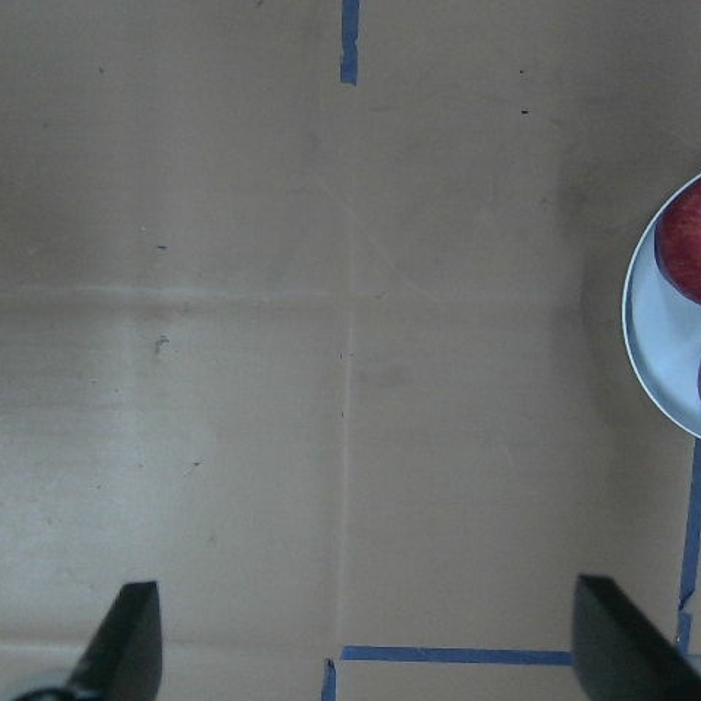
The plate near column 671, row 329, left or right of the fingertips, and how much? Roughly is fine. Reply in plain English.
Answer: Something like 208 mm right.
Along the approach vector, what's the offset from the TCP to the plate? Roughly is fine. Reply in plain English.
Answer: Still 268 mm.
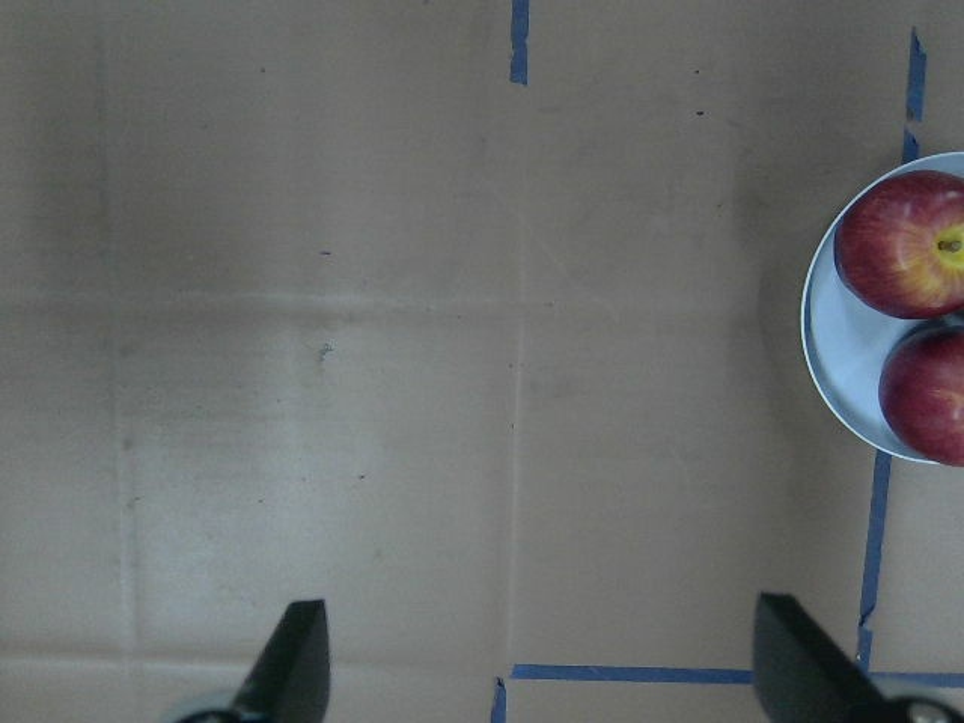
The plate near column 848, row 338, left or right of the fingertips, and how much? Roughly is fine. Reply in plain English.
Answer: Something like 204 mm right.
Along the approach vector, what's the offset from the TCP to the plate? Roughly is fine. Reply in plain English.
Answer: Still 268 mm.
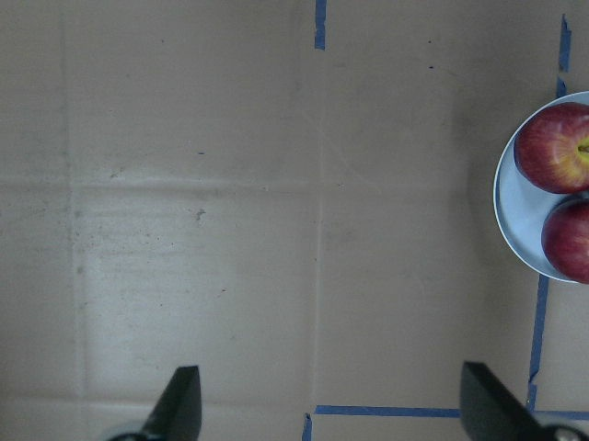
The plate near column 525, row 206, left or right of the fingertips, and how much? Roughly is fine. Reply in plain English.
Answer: Something like 209 mm right.
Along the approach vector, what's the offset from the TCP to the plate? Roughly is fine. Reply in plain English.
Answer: Still 265 mm.
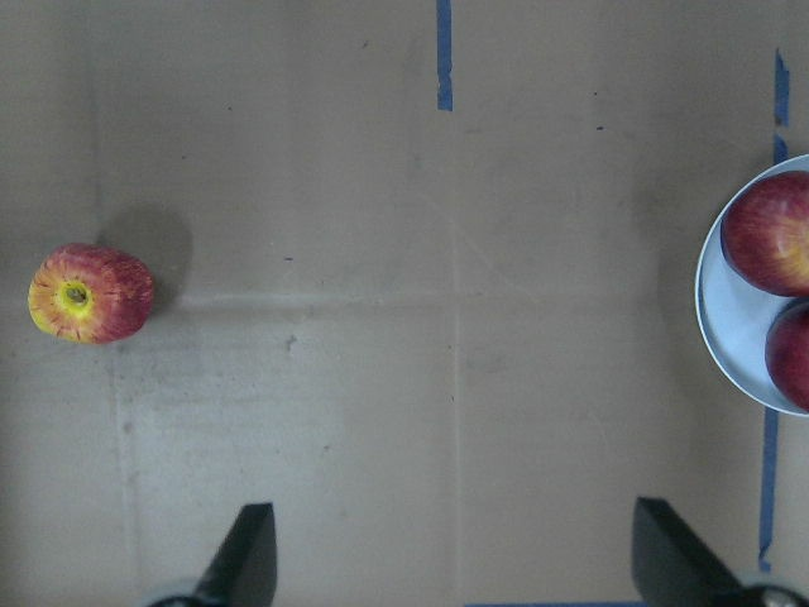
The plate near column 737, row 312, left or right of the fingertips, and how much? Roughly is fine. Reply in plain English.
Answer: Something like 219 mm right.
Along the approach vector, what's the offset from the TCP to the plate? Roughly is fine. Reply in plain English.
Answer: Still 259 mm.
